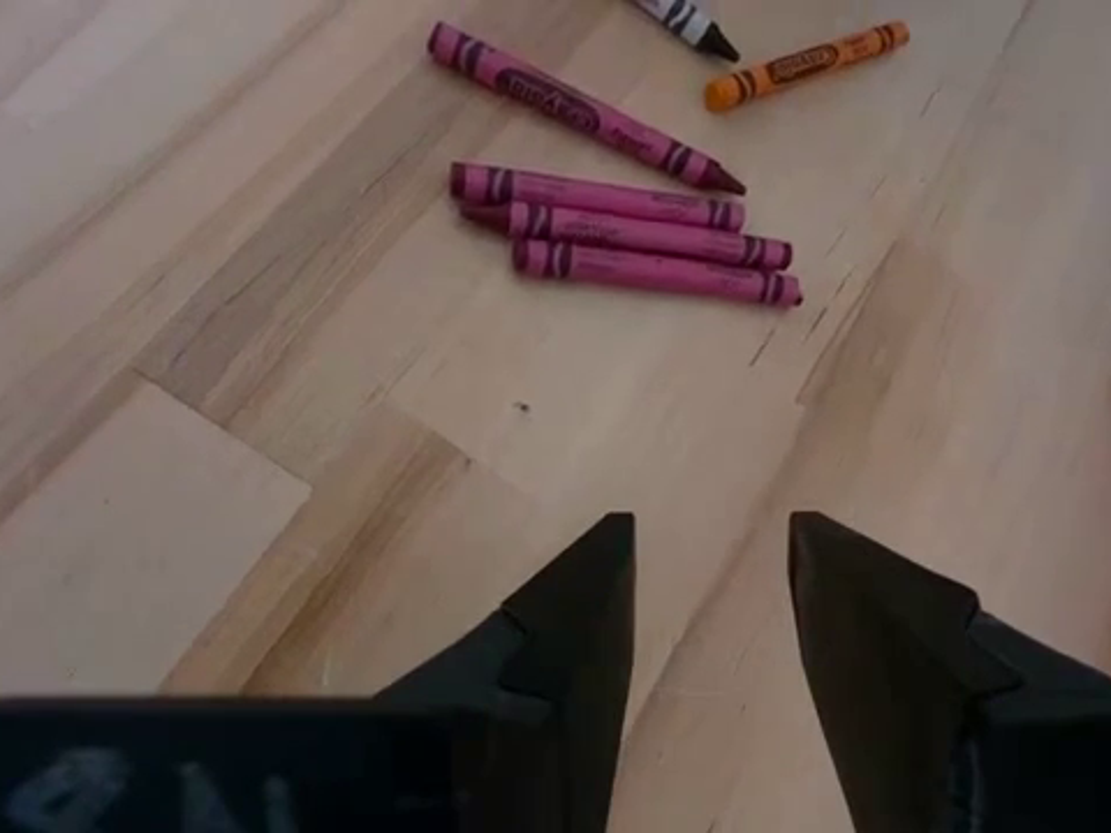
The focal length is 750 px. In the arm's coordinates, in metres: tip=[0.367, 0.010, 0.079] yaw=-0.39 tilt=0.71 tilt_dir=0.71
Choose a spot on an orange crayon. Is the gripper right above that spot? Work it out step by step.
Orange crayon: pixel (755, 82)
Going straight down, the gripper lands at: (578, 587)
Gap right in the picture ≈ 0.046 m
Gap up in the picture ≈ 0.146 m
Picture right, in the arm's axes = (cos(yaw), sin(yaw)) = (cos(-0.39), sin(-0.39)) = (0.925, -0.380)
Picture up, in the arm's axes = (-sin(yaw), cos(yaw)) = (0.380, 0.925)
Move = gap right × picture right + gap up × picture up = 0.046 × (0.925, -0.380) + 0.146 × (0.380, 0.925) = (0.098, 0.118) m
Target = tip + move = (0.367, 0.010) + (0.098, 0.118) = (0.465, 0.128) m
Length of the move = √(0.098² + 0.118²) = 0.153 m
Lined up (within 0.02 m)? 0.153 ≥ 0.02, so no
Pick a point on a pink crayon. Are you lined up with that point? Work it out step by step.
Pink crayon: pixel (489, 186)
Going straight down, the gripper lands at: (578, 587)
Gap right in the picture ≈ -0.029 m
Gap up in the picture ≈ 0.096 m
Picture right, in the arm's axes = (cos(yaw), sin(yaw)) = (cos(-0.39), sin(-0.39)) = (0.925, -0.380)
Picture up, in the arm's axes = (-sin(yaw), cos(yaw)) = (0.380, 0.925)
Move = gap right × picture right + gap up × picture up = -0.029 × (0.925, -0.380) + 0.096 × (0.380, 0.925) = (0.010, 0.100) m
Target = tip + move = (0.367, 0.010) + (0.010, 0.100) = (0.377, 0.110) m
Length of the move = √(0.010² + 0.100²) = 0.100 m
Lined up (within 0.02 m)? 0.100 ≥ 0.02, so no
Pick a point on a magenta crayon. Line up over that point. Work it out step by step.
Magenta crayon: pixel (545, 257)
Going straight down, the gripper lands at: (578, 587)
Gap right in the picture ≈ -0.013 m
Gap up in the picture ≈ 0.080 m
Picture right, in the arm's axes = (cos(yaw), sin(yaw)) = (cos(-0.39), sin(-0.39)) = (0.925, -0.380)
Picture up, in the arm's axes = (-sin(yaw), cos(yaw)) = (0.380, 0.925)
Move = gap right × picture right + gap up × picture up = -0.013 × (0.925, -0.380) + 0.080 × (0.380, 0.925) = (0.018, 0.079) m
Target = tip + move = (0.367, 0.010) + (0.018, 0.079) = (0.385, 0.089) m
Length of the move = √(0.018² + 0.079²) = 0.081 m
Lined up before moving (within 0.02 m)? 0.081 ≥ 0.02, so no
